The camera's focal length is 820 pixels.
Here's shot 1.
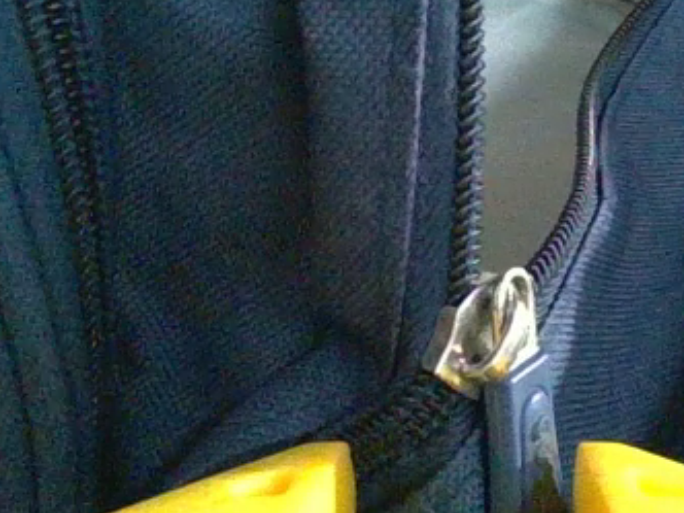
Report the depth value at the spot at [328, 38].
About 90 mm
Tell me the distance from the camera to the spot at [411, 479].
About 92 mm
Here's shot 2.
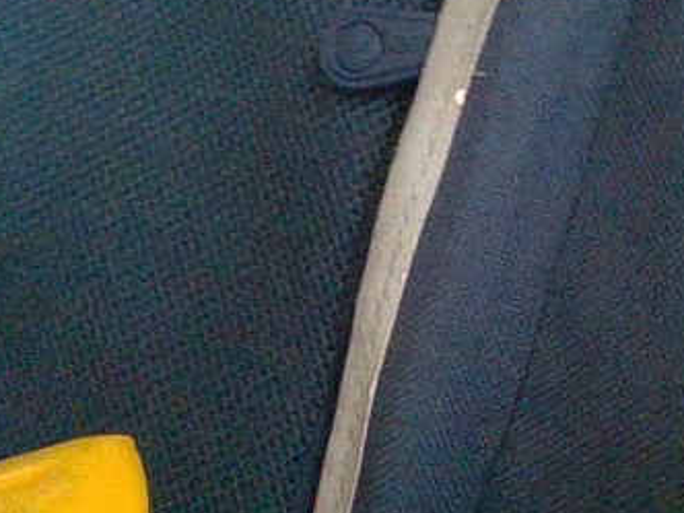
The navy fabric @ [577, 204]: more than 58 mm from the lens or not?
Yes
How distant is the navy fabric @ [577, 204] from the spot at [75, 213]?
About 88 mm
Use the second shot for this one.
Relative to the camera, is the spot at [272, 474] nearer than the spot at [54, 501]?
No
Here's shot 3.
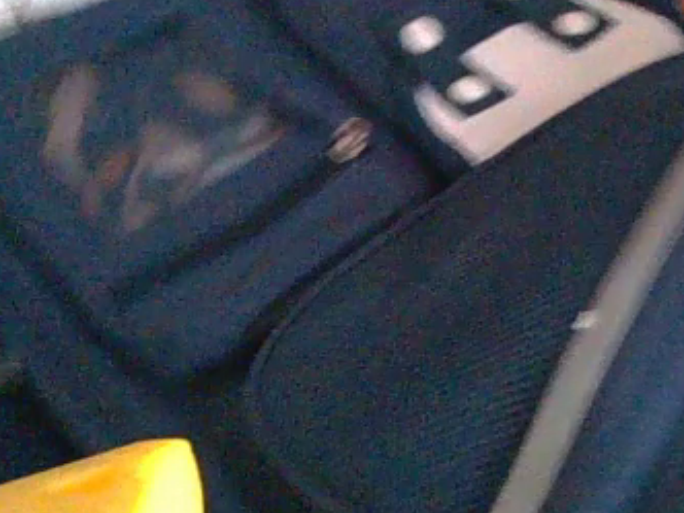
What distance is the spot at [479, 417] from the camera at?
About 178 mm
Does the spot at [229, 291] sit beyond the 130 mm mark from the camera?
Yes
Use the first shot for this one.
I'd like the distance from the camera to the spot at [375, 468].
About 92 mm
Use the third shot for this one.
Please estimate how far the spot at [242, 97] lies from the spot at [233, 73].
About 14 mm
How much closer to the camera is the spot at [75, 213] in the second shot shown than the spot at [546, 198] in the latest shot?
60 mm
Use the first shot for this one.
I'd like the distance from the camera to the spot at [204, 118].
About 101 mm
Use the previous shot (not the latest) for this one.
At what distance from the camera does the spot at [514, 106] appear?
About 115 mm
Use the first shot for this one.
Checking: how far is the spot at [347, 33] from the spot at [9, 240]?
About 49 mm
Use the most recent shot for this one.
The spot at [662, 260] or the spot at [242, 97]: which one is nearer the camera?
The spot at [662, 260]
